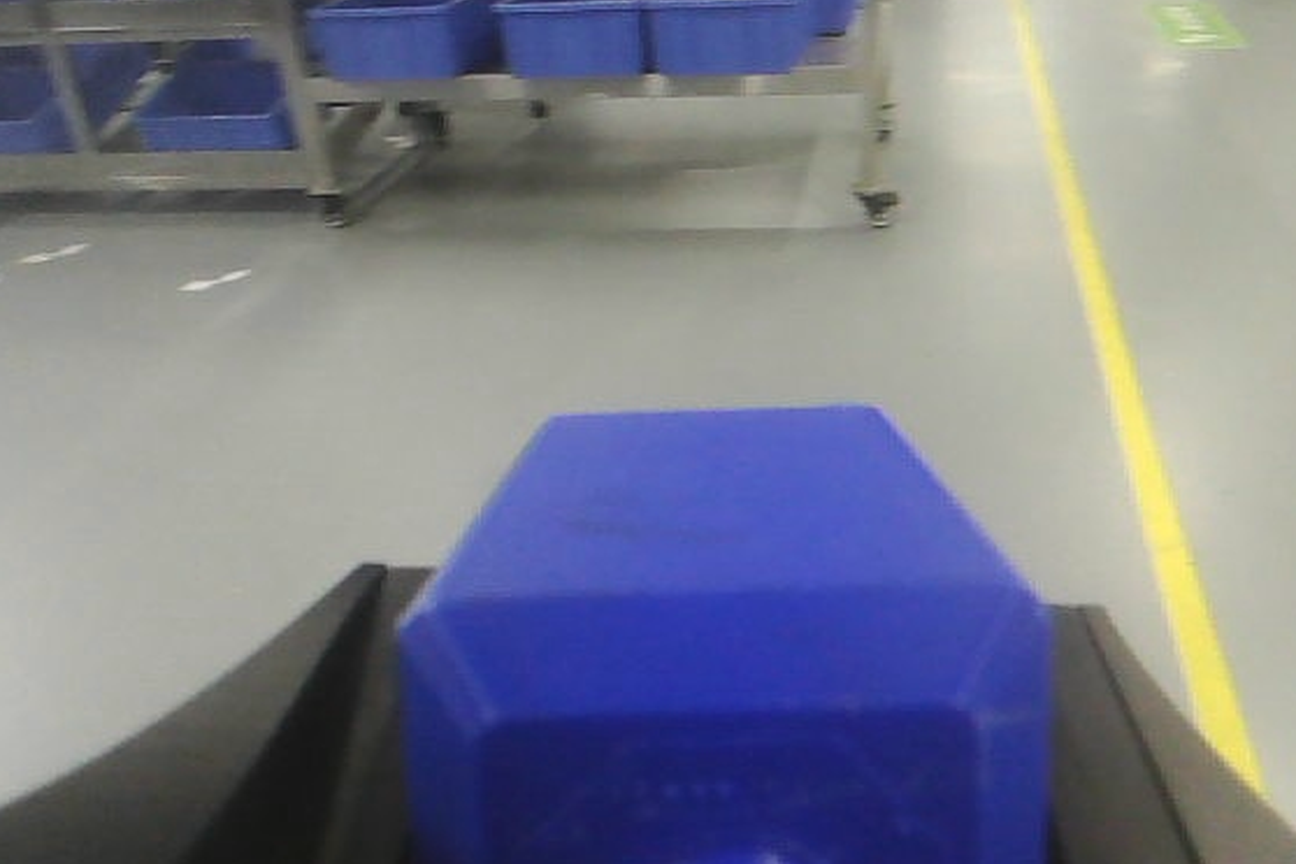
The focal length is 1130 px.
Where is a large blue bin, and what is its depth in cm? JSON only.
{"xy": [725, 667], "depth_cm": 7.5}
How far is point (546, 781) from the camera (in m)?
0.073
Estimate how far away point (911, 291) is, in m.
2.460
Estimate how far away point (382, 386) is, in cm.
228.1
